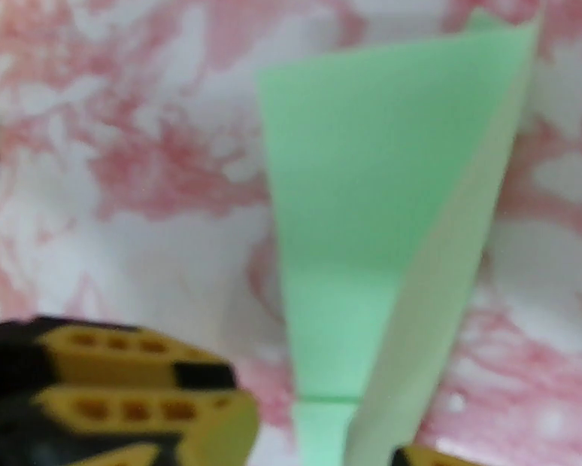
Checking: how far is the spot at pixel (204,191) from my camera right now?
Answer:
Approx. 18.9 cm.
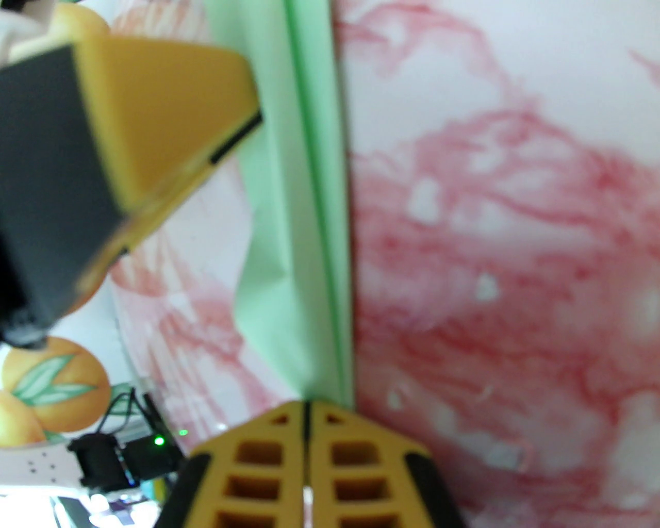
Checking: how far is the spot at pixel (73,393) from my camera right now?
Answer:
Approx. 55.3 cm.
